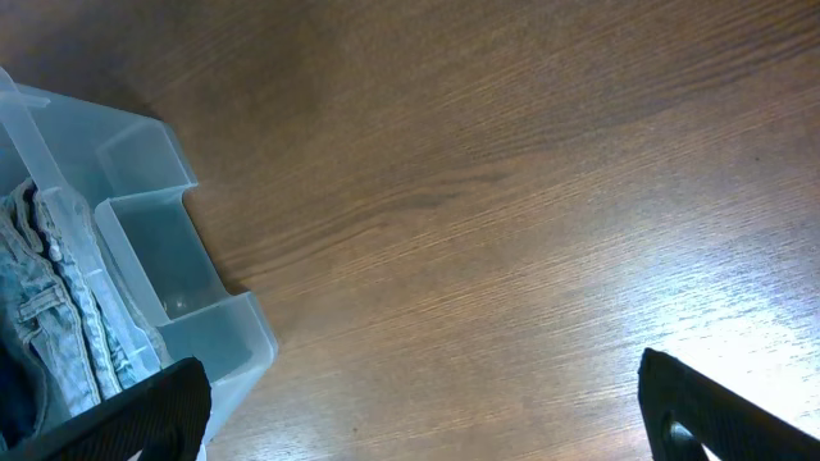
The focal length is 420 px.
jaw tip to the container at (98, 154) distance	40 cm
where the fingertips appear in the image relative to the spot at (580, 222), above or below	below
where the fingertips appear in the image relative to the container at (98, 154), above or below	below
